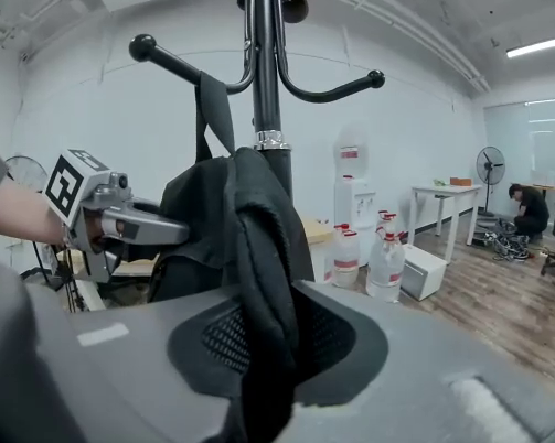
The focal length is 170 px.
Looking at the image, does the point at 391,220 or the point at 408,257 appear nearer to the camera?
the point at 408,257

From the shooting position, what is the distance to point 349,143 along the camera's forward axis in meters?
1.250

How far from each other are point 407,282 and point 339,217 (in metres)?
0.802

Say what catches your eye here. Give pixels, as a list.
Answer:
- water dispenser [354,188]
- small white table [448,193]
- person [531,213]
- standing fan [491,166]

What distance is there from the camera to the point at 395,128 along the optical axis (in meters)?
1.489

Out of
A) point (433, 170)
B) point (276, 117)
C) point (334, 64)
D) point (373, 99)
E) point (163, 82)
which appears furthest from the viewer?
point (433, 170)

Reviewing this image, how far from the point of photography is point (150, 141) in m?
1.081

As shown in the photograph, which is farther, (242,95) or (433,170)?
(433,170)

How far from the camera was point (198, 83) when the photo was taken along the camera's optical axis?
0.346 ft

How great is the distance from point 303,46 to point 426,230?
289.3 centimetres

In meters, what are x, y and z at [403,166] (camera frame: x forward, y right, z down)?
(1.639, 1.528, -0.629)

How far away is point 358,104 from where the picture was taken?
1.336 m

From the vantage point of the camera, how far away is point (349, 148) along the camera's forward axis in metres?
1.256

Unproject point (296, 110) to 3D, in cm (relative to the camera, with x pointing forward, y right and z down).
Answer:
(125.4, 16.0, -96.7)

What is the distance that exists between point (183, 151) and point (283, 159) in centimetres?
134.8

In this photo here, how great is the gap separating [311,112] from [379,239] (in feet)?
3.965

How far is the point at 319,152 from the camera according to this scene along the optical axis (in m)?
1.399

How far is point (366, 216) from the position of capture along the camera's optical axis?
136.6 cm
